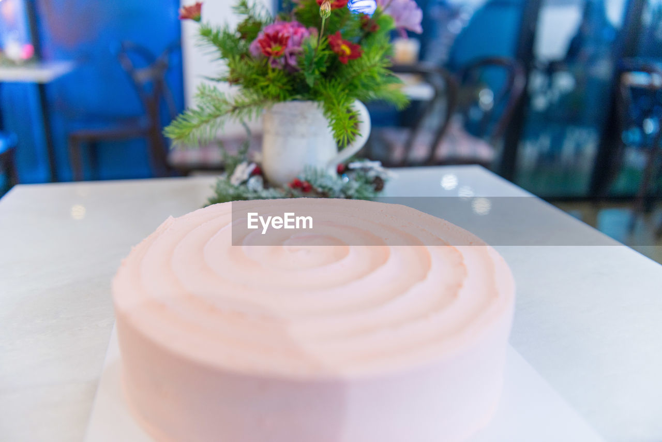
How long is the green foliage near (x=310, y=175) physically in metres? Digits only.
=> 0.257
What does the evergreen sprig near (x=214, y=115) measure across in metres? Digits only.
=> 0.070
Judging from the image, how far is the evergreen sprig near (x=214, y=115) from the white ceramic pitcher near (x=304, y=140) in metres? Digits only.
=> 0.138
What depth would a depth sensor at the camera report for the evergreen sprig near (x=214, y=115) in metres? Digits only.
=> 0.994
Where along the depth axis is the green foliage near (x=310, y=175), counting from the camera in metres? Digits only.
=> 1.016
